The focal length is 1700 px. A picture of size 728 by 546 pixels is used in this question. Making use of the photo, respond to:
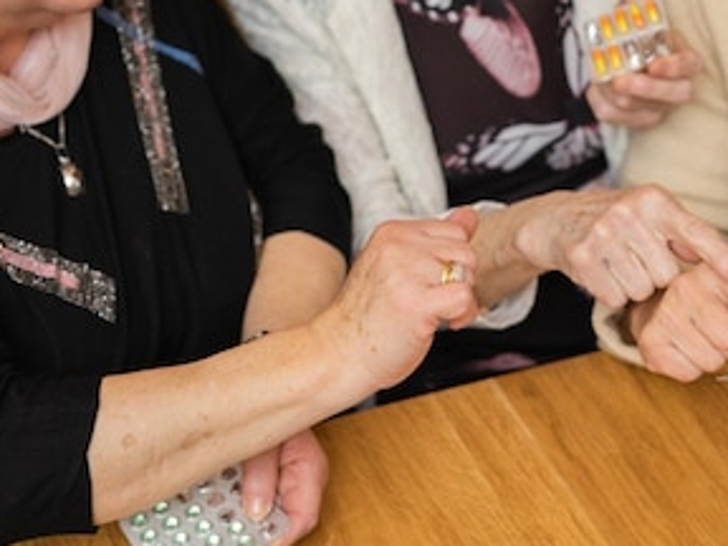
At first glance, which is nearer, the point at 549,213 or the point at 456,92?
the point at 549,213

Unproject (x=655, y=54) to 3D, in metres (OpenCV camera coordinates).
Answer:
(0.26, -0.20, 1.51)

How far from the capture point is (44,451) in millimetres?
1269

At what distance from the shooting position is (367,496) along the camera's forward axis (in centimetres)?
130

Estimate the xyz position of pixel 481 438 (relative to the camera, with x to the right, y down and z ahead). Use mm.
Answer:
(93, 131, 1341)

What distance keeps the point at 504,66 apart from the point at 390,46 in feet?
0.41

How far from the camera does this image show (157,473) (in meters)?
1.27

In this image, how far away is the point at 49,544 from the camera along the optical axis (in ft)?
4.26

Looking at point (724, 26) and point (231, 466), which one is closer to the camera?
point (231, 466)

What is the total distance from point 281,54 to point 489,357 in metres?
0.38

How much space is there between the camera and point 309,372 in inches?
50.4

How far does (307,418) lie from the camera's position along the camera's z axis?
1.28 metres

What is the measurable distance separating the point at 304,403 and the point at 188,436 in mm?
89

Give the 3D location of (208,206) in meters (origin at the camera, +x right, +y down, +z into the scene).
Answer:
(-0.14, -0.06, 1.58)

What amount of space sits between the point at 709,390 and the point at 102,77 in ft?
1.98

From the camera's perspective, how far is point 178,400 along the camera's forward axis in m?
1.27

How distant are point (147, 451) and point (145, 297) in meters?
0.30

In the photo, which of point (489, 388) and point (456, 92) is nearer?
point (489, 388)

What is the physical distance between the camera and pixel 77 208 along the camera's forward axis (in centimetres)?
149

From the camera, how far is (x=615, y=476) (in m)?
1.29

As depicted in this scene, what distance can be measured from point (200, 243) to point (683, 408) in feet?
1.59
